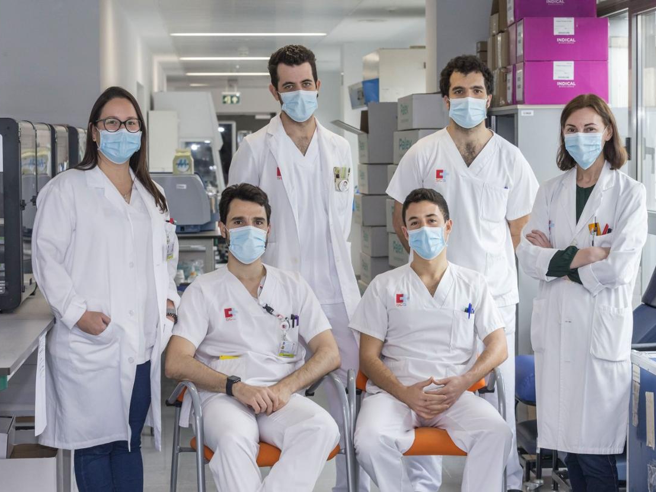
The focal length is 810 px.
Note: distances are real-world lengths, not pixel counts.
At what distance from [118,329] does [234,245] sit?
19.5 inches

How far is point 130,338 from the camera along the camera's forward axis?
257cm

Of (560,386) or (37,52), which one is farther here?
(37,52)

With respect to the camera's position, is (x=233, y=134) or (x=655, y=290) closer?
(x=655, y=290)

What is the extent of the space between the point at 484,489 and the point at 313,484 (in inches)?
21.9

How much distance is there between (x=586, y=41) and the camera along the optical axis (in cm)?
435

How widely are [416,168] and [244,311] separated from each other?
0.94 meters

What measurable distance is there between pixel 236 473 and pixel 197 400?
0.82 ft

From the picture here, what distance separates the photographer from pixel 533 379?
3.57 m

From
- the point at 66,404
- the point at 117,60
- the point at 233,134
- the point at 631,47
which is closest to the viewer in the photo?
the point at 66,404

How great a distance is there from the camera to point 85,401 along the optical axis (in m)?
2.55

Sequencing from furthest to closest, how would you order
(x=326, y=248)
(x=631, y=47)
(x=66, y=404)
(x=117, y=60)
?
1. (x=117, y=60)
2. (x=631, y=47)
3. (x=326, y=248)
4. (x=66, y=404)

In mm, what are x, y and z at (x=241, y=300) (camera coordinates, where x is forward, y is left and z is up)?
(2811, 299, -189)

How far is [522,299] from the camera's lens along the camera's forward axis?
14.1 feet

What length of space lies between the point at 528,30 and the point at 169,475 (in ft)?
9.46

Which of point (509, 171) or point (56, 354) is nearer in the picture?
point (56, 354)

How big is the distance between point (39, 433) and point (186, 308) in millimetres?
615

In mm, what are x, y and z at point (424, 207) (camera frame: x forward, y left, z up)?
(2867, -341, 137)

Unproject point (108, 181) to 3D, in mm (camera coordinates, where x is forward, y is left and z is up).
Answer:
(2616, 704, 207)

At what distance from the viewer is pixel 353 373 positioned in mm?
2703

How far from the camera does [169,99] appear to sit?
10810mm

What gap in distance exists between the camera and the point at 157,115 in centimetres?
978

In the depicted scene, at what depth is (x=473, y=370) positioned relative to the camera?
9.10 ft
